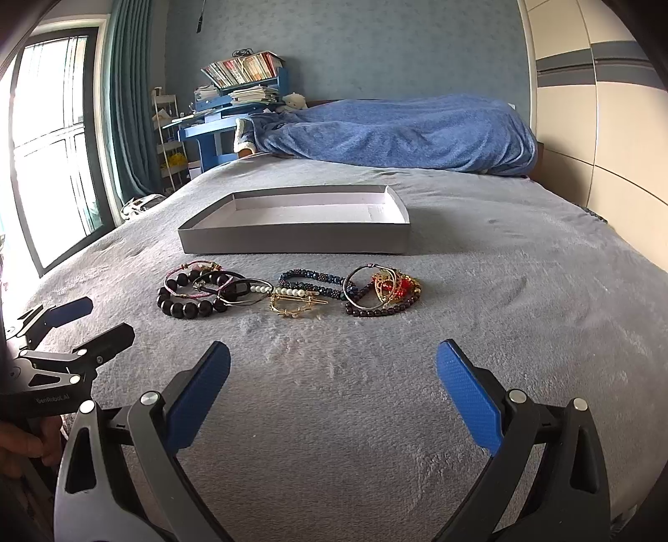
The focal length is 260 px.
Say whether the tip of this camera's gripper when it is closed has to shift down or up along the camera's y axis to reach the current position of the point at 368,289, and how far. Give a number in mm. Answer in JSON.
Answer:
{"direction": "up", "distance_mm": 23}

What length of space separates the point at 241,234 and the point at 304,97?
1.812 meters

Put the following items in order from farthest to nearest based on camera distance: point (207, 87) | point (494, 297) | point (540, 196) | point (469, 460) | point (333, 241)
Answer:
point (207, 87) → point (540, 196) → point (333, 241) → point (494, 297) → point (469, 460)

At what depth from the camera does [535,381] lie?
12.1cm

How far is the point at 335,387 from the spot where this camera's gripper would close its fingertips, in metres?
0.034

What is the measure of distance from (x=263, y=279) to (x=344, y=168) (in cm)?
68.4

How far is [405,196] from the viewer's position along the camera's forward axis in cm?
51.3

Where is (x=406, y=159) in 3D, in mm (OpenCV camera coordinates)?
(302, -465, 939)

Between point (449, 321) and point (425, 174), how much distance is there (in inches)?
27.67

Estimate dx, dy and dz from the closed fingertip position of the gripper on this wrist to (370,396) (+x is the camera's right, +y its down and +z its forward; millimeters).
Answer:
(21, 35, 7)

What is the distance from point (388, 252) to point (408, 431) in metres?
0.203

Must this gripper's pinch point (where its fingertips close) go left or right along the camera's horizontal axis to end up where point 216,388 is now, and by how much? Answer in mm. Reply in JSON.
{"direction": "left", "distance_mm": 49}

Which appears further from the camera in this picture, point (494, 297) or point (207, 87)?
point (207, 87)

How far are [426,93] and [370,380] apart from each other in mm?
1939

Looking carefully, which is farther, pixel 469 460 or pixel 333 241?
pixel 333 241

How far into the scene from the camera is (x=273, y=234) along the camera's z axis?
0.281 m

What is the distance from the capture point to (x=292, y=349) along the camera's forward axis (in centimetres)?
17.1

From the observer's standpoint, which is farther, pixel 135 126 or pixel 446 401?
pixel 135 126

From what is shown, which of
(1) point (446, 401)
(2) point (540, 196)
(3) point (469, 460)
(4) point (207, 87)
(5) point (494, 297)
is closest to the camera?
(3) point (469, 460)

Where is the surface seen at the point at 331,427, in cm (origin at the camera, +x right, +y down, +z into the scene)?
(0.0, 8.1, 11.9)

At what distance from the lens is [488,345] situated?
0.158m

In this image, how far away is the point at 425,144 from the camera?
3.002ft

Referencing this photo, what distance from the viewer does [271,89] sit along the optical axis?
1230 mm

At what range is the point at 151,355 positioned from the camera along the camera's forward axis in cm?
15.7

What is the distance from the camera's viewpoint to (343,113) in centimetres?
115.1

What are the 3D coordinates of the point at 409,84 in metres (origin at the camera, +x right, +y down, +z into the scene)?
(0.548, -1.334, 1.384)

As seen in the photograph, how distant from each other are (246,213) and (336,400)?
0.387 m
